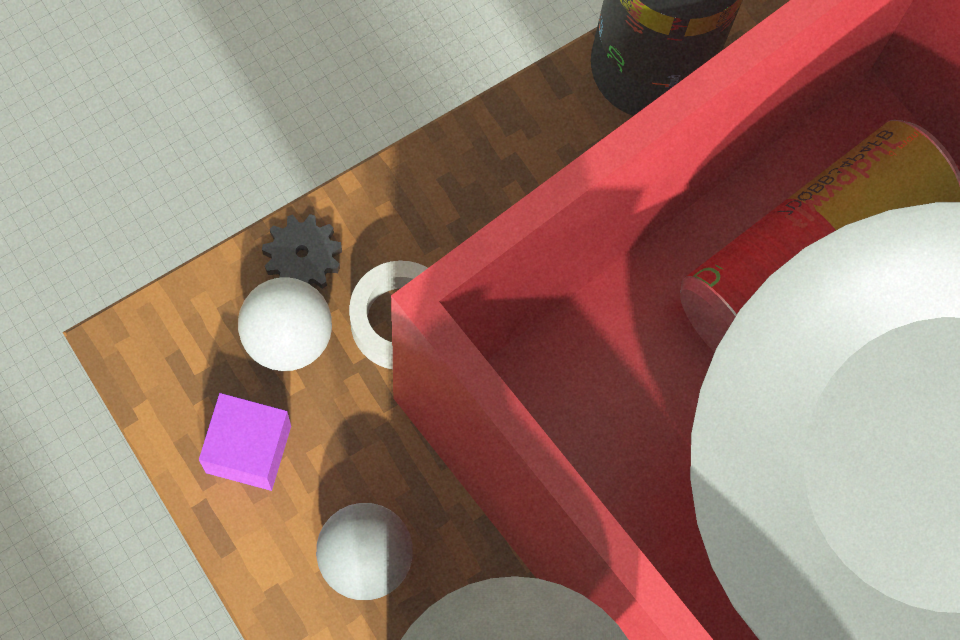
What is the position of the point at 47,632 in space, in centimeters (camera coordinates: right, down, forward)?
(-40.7, 29.4, 173.4)

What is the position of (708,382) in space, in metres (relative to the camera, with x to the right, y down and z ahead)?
(0.089, 0.024, 0.721)

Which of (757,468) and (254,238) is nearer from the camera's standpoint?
(757,468)

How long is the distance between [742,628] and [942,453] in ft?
0.519

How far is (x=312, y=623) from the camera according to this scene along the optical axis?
0.829 m

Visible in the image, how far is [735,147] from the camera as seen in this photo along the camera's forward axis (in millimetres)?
840

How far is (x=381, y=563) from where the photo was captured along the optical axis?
2.616ft

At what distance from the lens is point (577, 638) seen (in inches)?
22.39

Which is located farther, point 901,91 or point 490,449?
point 901,91

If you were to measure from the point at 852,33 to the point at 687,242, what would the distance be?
13.3 centimetres

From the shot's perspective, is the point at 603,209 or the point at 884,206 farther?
the point at 884,206

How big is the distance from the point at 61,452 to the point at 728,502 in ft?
3.852

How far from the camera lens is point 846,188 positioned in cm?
83.7

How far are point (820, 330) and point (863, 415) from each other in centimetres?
3.7

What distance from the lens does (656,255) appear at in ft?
2.883

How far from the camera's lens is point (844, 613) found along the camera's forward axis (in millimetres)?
715

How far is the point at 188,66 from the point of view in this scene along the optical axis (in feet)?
6.213
